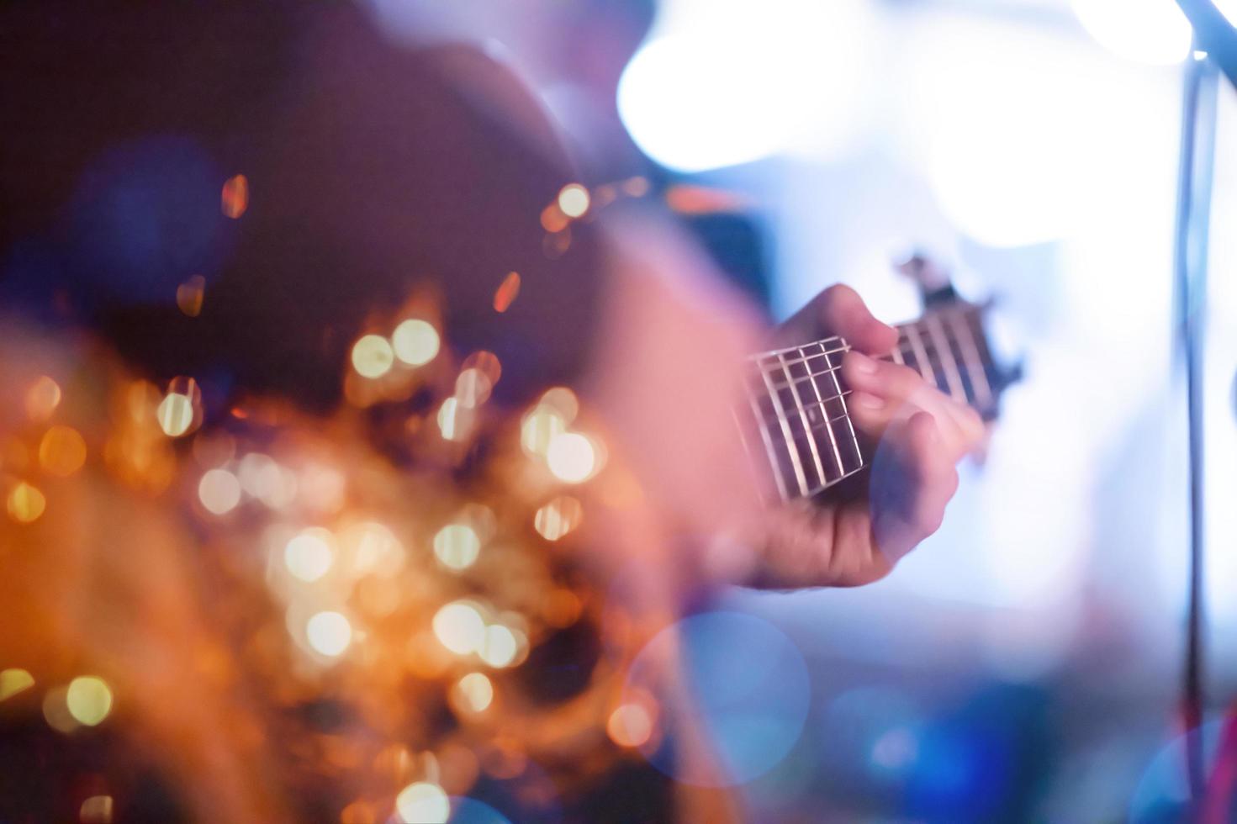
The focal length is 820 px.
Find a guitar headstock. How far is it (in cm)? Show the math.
Location: (955, 339)
Edge pixels: (906, 255), (996, 416)
Apparent size = √((996 − 906)² + (416 − 255)²) = 184 px
Actual size ≈ 7.4 cm
Depth = focal length × actual size / apparent size = 820 × 7.4 / 184 = 33.0 cm
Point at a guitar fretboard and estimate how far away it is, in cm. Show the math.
Location: (821, 396)
Edge pixels: (746, 443), (986, 339)
Apparent size = √((986 − 746)² + (443 − 339)²) = 262 px
Actual size ≈ 9.4 cm
Depth = focal length × actual size / apparent size = 820 × 9.4 / 262 = 29.4 cm
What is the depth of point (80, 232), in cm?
43.8
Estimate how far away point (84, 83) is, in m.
0.42
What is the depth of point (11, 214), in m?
0.43
